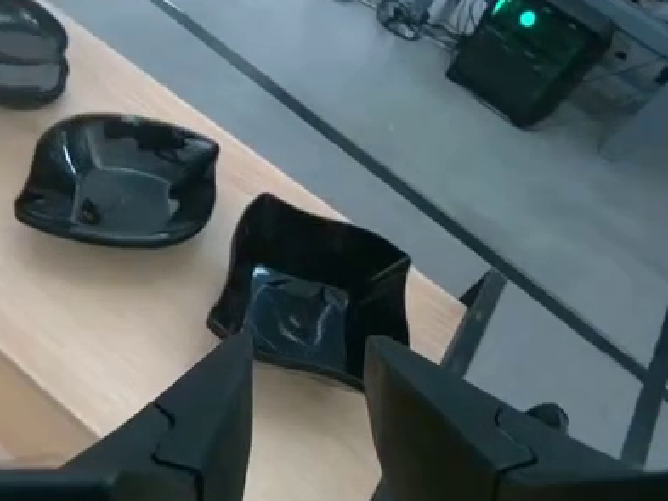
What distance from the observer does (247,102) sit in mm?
2043

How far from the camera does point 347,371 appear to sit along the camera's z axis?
0.789 ft

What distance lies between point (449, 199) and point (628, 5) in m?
1.172

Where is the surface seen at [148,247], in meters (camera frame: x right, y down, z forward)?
(-0.088, -0.002, 0.253)

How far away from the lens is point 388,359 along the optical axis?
0.094m

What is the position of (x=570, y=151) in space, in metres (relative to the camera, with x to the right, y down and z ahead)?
(1.068, -0.450, 2.698)

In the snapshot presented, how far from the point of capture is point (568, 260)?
2.179 m

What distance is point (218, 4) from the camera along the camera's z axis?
2.393m

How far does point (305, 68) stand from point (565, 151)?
1.258 metres

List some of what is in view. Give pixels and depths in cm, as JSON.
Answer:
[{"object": "square plate", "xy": [310, 291], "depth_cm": 25.7}, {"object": "scalloped plate", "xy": [121, 179], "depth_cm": 26.5}]

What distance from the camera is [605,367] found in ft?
6.221

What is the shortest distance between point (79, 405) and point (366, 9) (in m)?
2.937

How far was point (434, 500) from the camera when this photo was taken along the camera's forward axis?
76mm

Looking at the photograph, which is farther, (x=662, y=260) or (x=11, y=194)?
(x=662, y=260)

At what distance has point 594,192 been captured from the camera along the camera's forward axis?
2553 mm

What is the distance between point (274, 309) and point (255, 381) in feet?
0.129

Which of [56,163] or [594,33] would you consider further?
[594,33]

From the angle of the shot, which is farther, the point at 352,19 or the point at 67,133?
the point at 352,19
